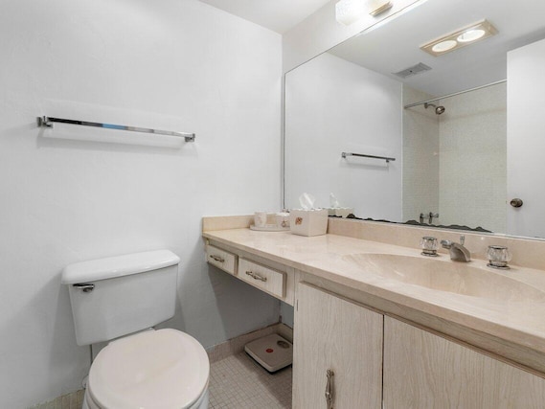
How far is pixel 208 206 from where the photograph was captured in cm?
161

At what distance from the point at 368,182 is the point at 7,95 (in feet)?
5.40

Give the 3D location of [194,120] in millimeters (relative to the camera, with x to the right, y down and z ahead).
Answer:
(-439, -480, 1558)

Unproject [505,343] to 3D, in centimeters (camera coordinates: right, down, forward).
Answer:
(43, 26, 50)

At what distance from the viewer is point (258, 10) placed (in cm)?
163

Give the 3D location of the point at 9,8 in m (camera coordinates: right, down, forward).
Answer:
(-1.05, -0.79, 1.11)

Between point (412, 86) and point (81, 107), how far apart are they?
1.49m

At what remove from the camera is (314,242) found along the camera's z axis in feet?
4.22

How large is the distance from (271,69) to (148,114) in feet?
2.97

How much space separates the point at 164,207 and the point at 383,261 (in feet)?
3.64

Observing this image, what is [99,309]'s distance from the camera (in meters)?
1.11

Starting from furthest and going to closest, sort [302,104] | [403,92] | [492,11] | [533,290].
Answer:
1. [302,104]
2. [403,92]
3. [492,11]
4. [533,290]

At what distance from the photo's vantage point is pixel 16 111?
1124 millimetres

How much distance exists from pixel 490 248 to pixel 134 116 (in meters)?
1.60

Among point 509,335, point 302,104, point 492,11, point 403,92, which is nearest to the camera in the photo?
point 509,335

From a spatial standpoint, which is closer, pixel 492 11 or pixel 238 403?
pixel 492 11

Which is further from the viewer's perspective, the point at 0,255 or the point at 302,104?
the point at 302,104

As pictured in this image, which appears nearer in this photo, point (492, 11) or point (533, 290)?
point (533, 290)

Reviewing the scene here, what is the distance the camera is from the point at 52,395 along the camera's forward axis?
121 cm

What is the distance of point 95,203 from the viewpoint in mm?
1286

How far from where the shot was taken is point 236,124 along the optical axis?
1713mm

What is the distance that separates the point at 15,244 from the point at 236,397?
1203 millimetres

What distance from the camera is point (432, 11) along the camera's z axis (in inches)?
44.1
